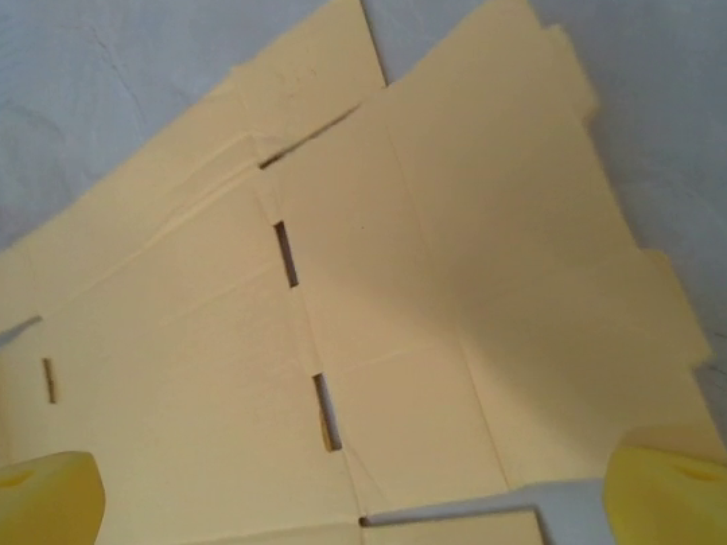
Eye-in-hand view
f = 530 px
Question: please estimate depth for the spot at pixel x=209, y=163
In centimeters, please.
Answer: 17.8 centimeters

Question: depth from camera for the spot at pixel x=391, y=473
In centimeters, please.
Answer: 12.9 centimeters

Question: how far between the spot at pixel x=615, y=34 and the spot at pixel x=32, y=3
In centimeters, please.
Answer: 29.7 centimeters

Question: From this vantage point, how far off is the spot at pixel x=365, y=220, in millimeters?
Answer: 140 millimeters

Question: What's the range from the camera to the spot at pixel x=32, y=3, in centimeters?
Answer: 27.4 centimeters

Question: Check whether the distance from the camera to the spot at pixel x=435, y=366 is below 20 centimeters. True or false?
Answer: true

